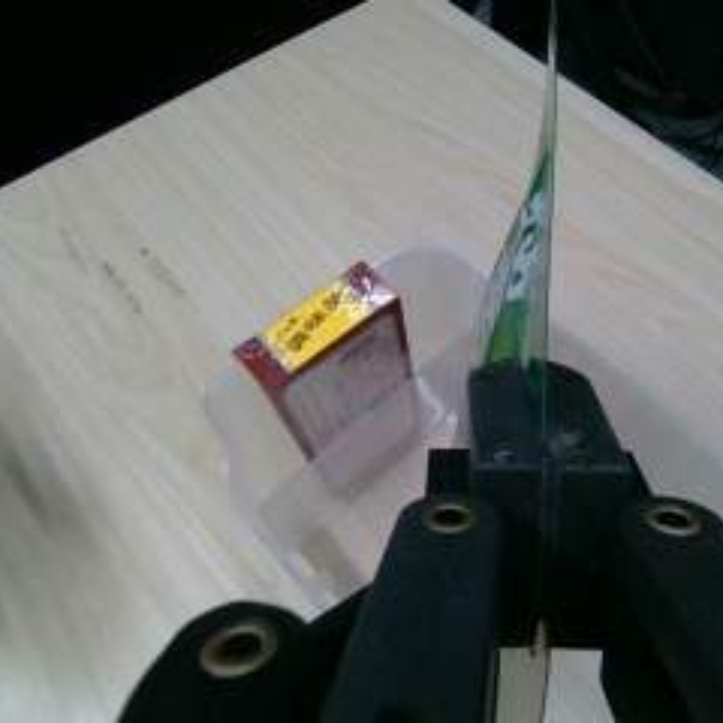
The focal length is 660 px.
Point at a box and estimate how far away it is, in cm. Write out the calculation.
Pixel: (326, 359)
Opposite edges: (275, 402), (401, 313)
Span in the image = sqrt((401 - 275)^2 + (402 - 313)^2) = 154 px
Actual span ≈ 5.6 cm
Distance = focal length * actual span / span in the image = 660 * 5.6 / 154 = 24.0 cm
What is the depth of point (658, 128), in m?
1.388
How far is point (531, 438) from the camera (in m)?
0.083
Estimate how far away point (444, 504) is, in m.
0.073
